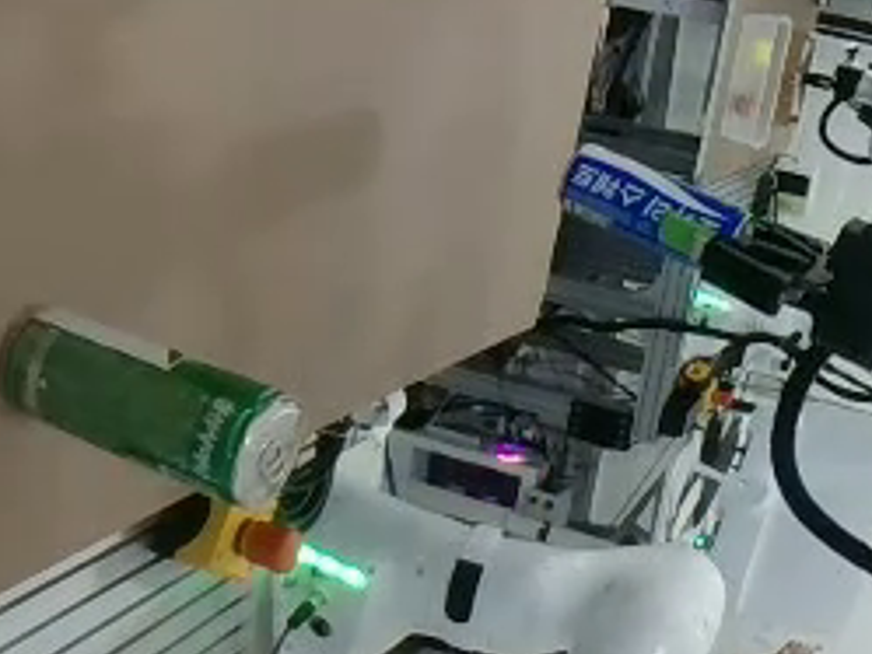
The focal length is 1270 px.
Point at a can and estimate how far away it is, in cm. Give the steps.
Position in the image: (176, 417)
Opposite edges: (126, 455), (170, 352)
Apparent size = √((170 − 126)² + (455 − 352)²) = 112 px
Physical size ≈ 4.7 cm
Distance from the camera = focal length × physical size / apparent size = 1270 × 4.7 / 112 = 53.3 cm
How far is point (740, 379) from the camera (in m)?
3.28
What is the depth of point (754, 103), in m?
2.79
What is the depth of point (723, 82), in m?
2.52
